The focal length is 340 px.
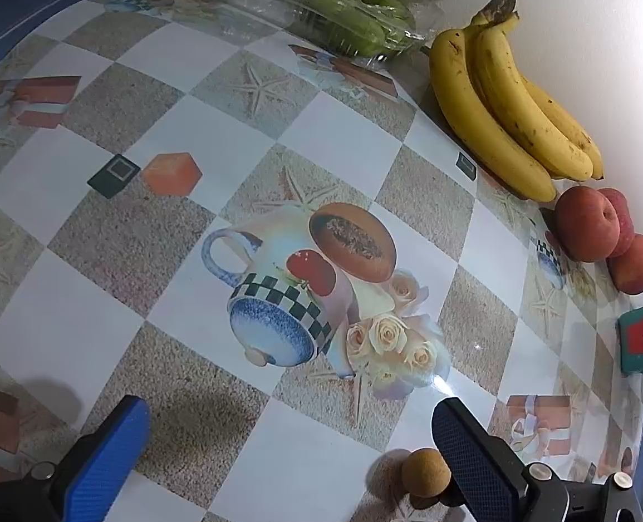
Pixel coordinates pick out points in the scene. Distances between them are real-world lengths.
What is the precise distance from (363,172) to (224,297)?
4.49 inches

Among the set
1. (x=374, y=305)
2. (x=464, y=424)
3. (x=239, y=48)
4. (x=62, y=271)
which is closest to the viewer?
(x=464, y=424)

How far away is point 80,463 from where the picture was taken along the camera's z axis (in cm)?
5.8

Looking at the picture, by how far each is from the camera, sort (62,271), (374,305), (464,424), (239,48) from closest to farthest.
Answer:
(464,424) < (62,271) < (374,305) < (239,48)

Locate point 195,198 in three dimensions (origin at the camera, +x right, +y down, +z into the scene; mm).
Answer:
(-63, -33, 163)

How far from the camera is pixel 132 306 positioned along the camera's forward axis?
0.135 m

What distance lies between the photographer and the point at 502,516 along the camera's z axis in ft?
0.193

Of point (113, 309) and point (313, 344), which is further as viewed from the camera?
point (313, 344)

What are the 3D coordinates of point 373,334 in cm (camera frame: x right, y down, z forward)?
(2.7, 3.7, 17.1)

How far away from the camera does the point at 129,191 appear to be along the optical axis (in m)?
0.152

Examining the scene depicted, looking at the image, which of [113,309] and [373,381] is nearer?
[113,309]

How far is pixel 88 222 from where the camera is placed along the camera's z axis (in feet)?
0.458

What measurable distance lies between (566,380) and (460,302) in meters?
0.140

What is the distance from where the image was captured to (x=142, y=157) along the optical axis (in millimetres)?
161

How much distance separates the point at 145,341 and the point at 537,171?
0.307 m

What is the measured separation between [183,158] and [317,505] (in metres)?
0.190

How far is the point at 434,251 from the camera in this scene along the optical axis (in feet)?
0.669

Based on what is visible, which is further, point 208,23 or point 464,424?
point 208,23

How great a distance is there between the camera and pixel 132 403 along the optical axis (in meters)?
0.092

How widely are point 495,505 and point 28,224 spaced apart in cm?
22.2

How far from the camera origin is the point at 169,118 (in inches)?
6.88

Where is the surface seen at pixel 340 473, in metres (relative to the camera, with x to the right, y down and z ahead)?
(0.011, 0.100, 0.141)

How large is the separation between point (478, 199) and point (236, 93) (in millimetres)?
186
